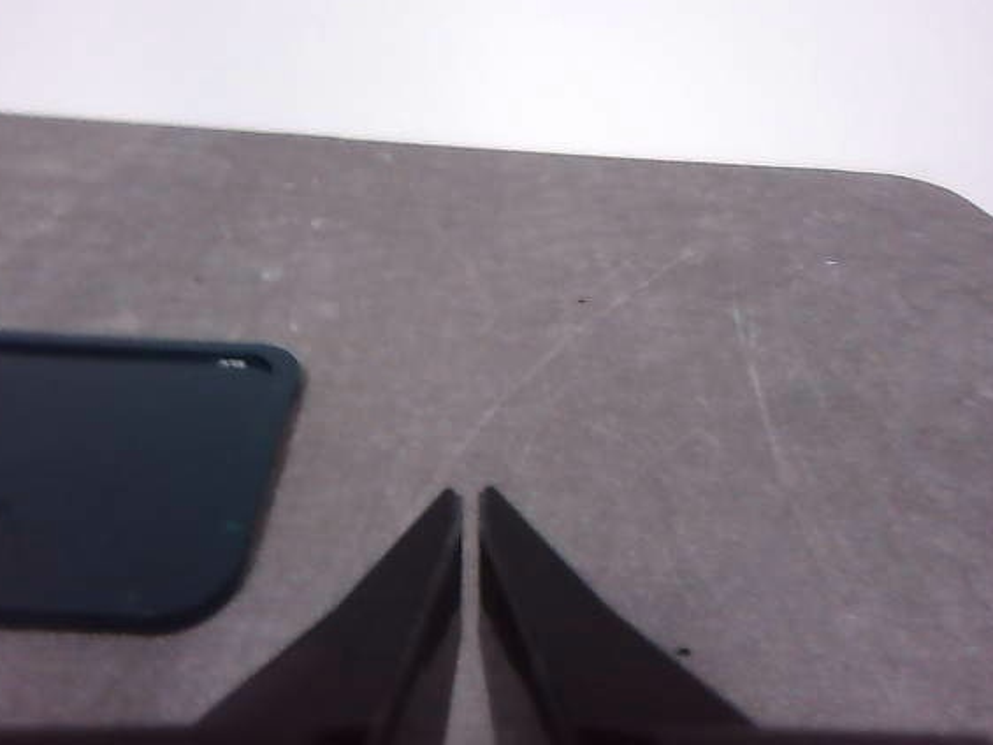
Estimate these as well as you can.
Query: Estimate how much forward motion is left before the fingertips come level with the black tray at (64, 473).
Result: Estimated 164 mm.
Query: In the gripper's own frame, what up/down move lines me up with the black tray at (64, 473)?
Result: Shift 96 mm down.
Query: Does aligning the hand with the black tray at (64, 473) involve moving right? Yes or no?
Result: No
